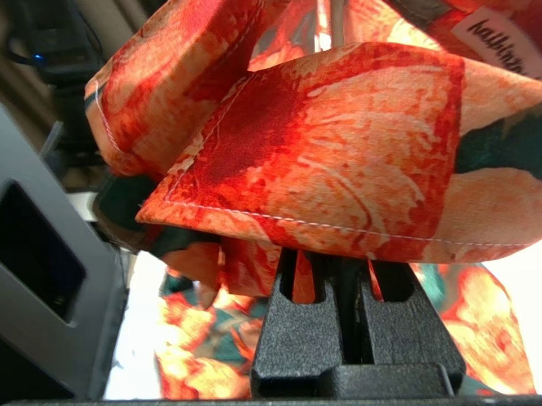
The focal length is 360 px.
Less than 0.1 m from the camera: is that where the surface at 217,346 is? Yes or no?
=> No
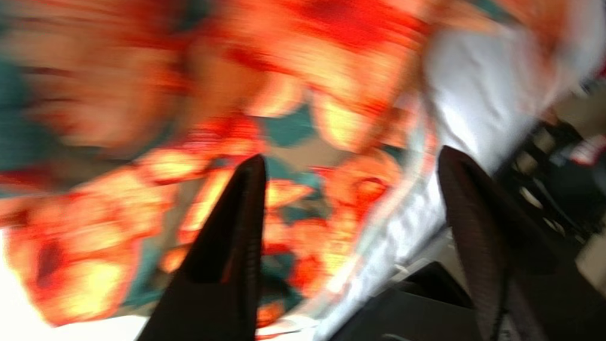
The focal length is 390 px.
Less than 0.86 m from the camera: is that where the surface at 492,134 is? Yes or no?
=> Yes
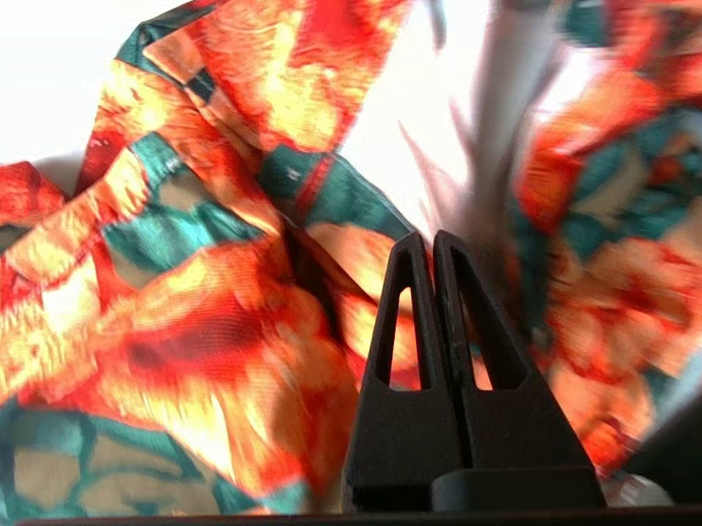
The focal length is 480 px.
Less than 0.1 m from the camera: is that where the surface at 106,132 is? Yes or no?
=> No
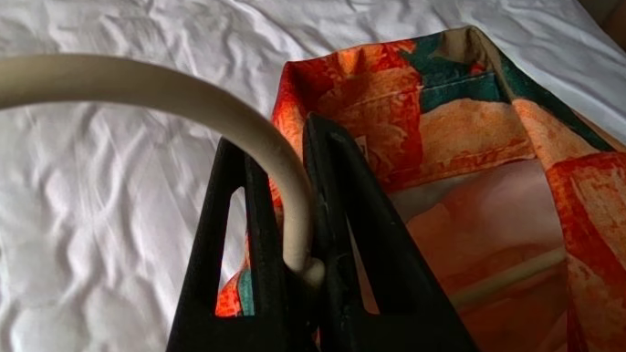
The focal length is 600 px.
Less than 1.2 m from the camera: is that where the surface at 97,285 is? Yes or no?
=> Yes
